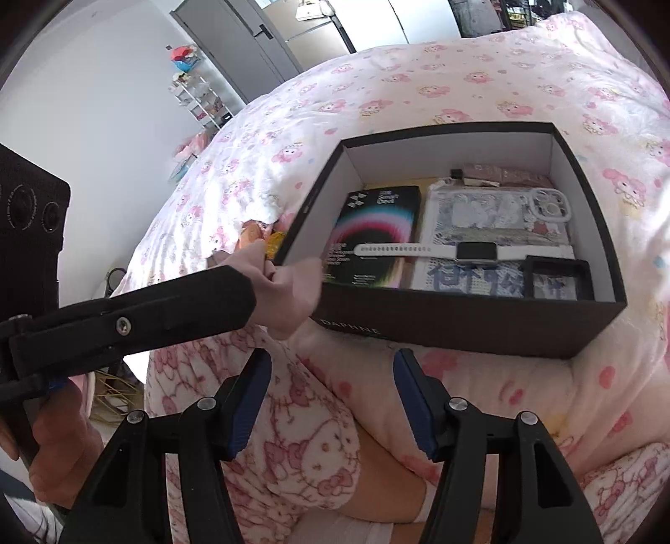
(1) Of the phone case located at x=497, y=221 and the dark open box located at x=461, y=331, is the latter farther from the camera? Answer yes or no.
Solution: No
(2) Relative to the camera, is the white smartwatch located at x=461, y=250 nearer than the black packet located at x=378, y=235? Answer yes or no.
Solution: Yes
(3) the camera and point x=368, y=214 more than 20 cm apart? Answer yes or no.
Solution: Yes
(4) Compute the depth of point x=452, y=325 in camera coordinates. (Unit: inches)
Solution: Somewhere near 7.2 in.
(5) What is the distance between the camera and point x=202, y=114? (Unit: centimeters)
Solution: I'd say 185.6 cm.
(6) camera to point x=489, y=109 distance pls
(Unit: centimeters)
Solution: Close to 36.2 cm.
